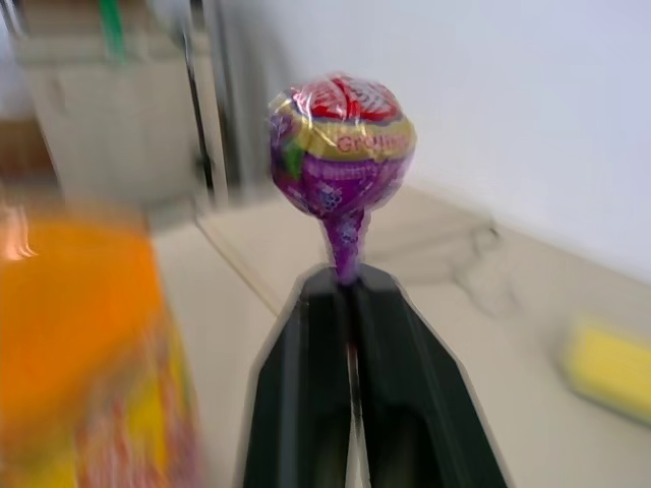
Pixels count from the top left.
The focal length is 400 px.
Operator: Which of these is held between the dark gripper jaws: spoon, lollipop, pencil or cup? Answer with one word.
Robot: Lollipop
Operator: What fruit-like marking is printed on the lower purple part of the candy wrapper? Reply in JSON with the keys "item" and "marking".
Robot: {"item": "candy wrapper", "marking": "small bunches of grapes or berries"}
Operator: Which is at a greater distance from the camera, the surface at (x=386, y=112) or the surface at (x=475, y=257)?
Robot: Probably the surface at (x=475, y=257).
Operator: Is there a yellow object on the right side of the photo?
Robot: Yes, there is a blurry yellow object at the right edge.
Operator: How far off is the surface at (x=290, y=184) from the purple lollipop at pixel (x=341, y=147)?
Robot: I'd say 1.3 centimeters.
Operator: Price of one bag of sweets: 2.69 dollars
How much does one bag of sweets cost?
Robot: One bag of sweets costs 2.69 dollars.
